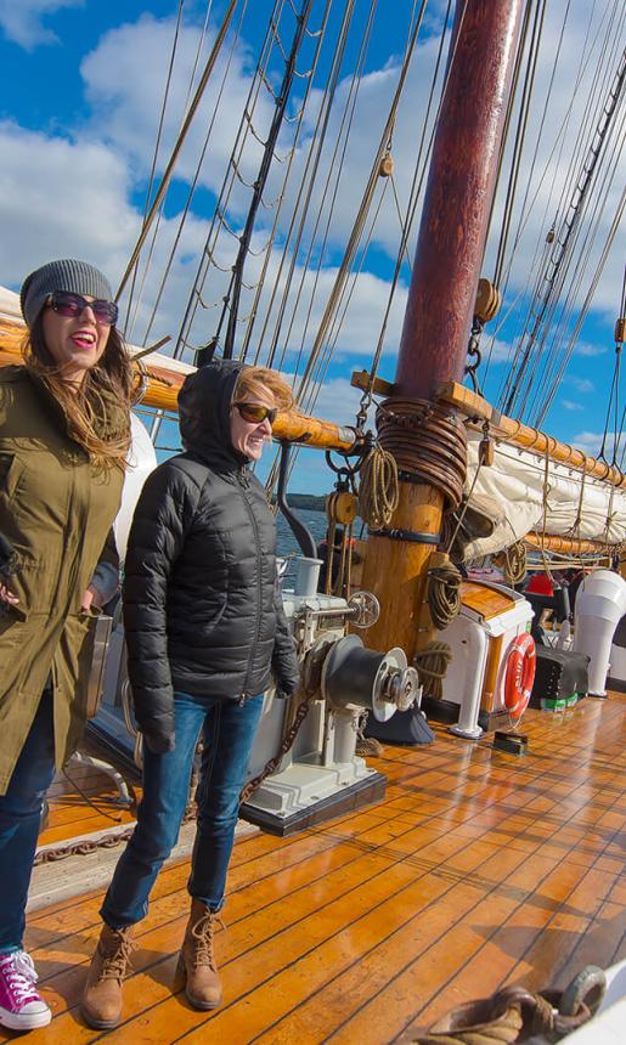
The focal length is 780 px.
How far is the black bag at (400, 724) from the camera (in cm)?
440.2
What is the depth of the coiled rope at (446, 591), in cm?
436.3
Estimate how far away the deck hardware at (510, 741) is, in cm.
462.5
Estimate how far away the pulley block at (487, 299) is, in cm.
485.9
